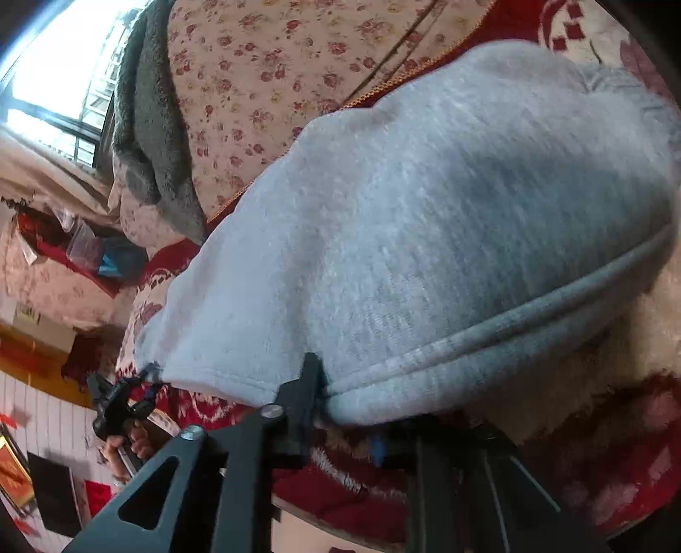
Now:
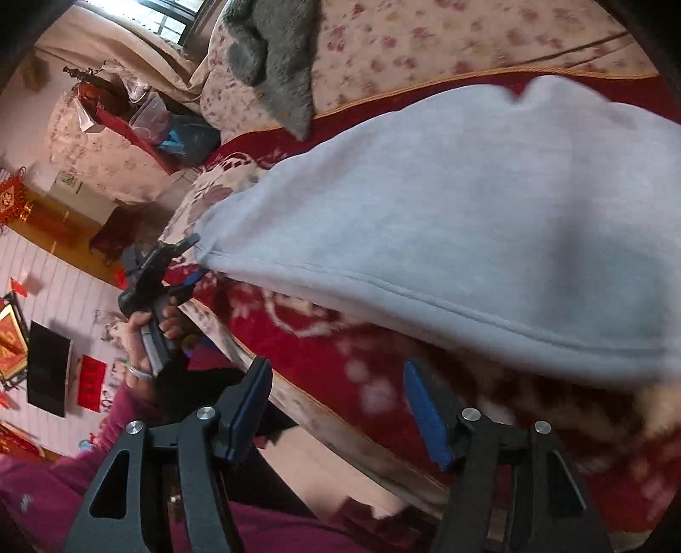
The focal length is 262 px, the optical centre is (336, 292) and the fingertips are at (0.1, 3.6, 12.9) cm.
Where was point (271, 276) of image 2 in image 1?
[190, 381]
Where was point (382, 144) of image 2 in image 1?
[225, 246]
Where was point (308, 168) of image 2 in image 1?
[187, 283]
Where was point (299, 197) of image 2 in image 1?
[188, 310]
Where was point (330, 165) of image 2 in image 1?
[201, 275]
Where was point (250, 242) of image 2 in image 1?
[171, 355]
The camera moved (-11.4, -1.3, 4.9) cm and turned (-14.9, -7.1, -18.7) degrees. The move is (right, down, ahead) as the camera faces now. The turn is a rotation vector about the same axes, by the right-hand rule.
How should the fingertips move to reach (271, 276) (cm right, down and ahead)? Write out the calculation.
Match in image 1: (190, 381)
Lens distortion: too large to triangulate
Estimated depth ≈ 27.2 cm
Right of the camera ≈ -6.9 cm
Down from the camera ≈ -1.7 cm
Offset = (right, down, depth) − fingertips = (-6.9, -1.7, 27.2) − (0.1, 3.6, 12.9) = (-7.0, -5.3, 14.3) cm
Between the fingers? no
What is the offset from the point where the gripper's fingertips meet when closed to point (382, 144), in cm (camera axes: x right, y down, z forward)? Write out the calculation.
Match in image 1: (225, 246)
Lens distortion: too large to triangulate
Estimated depth ≈ 23.6 cm
Right of the camera ≈ 4.8 cm
Down from the camera ≈ -15.3 cm
Offset = (right, down, depth) − fingertips = (4.8, -15.3, 23.6) − (0.1, 3.6, 12.9) = (4.7, -18.9, 10.7) cm
Between the fingers? no
